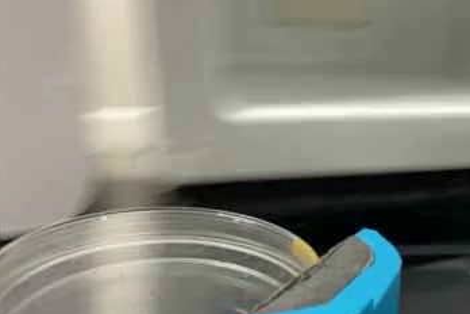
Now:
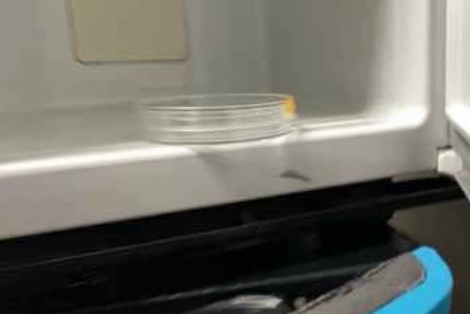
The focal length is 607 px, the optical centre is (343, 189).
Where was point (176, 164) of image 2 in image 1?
[394, 126]
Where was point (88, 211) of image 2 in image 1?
[313, 163]
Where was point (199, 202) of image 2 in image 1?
[410, 165]
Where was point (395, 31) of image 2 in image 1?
out of view
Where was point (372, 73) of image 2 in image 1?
out of view
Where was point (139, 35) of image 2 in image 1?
[329, 0]
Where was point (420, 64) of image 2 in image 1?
out of view
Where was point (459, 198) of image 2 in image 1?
out of view
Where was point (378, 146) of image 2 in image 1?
out of view
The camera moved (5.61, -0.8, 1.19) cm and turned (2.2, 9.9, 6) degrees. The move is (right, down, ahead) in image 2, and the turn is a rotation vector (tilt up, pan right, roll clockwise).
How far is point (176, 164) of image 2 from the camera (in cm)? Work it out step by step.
Match in image 1: (394, 126)
Lens distortion: small
With the camera's turn undone = (394, 126) rotated by (-2.2, -9.9, -6) degrees = (283, 150)
Shift in x = 283 - 176 = 107 px
Pixels from centre = 283 - 343 = -60 px
Depth = (focal length × move right - pixels from centre × move ahead) / shift = (607 × 5.61 - (-60) × 1.19) / 107 = (3405.27 - (-71.4)) / 107 = 3476.67 / 107 = 32.5 cm
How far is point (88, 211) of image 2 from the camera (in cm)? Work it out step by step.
Match in image 1: (313, 163)
Lens distortion: small
With the camera's turn undone = (313, 163) rotated by (-2.2, -9.9, -6) degrees = (205, 195)
Shift in x = 205 - 88 = 117 px
Pixels from centre = 205 - 343 = -138 px
Depth = (focal length × move right - pixels from centre × move ahead) / shift = (607 × 5.61 - (-138) × 1.19) / 117 = (3405.27 - (-164.22)) / 117 = 3569.49 / 117 = 30.5 cm
